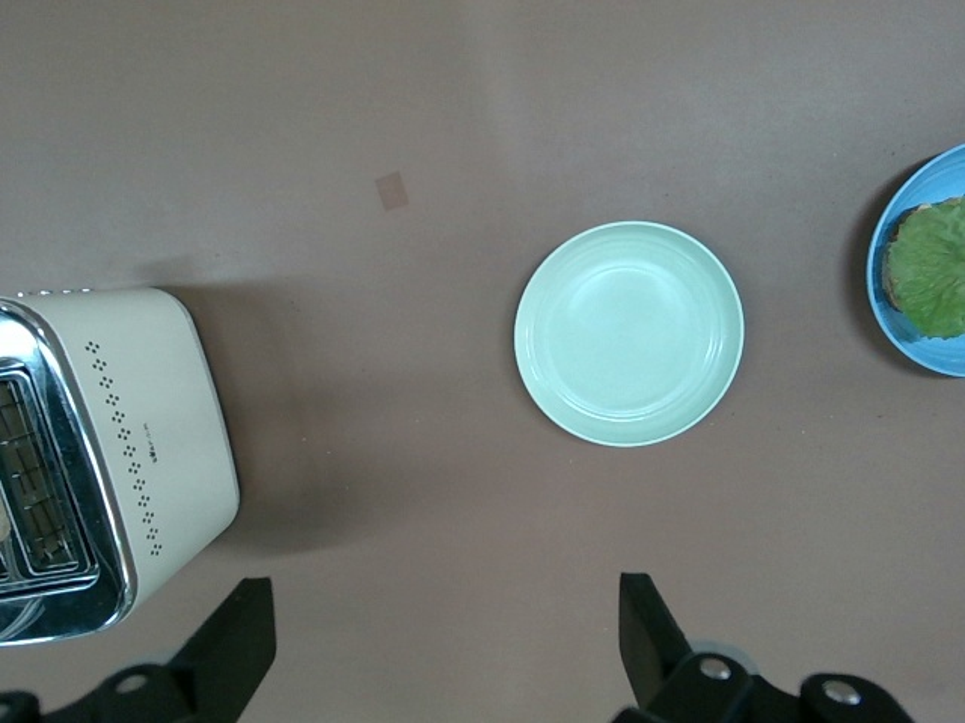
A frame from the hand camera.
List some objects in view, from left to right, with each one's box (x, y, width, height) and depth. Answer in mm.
- white toaster: [0, 289, 238, 356], 411 mm
- mint green plate: [514, 221, 229, 225], 529 mm
- green lettuce leaf: [885, 197, 80, 142], 481 mm

